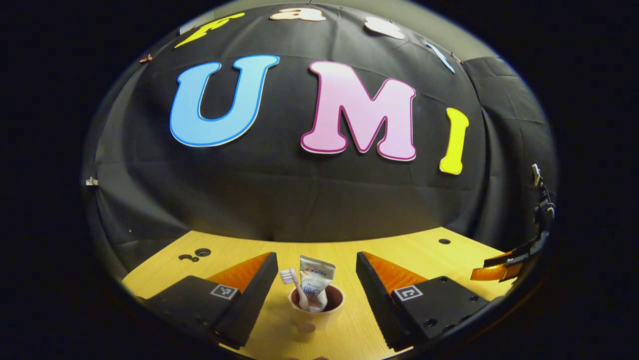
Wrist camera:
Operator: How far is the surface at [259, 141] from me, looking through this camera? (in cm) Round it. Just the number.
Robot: 37
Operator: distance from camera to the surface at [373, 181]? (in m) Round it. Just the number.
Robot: 0.44
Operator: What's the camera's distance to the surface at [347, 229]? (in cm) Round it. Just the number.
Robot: 49
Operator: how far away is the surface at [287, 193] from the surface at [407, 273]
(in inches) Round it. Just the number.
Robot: 15
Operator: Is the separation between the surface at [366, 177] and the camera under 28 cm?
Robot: no
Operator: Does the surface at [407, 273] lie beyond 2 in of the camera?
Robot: yes
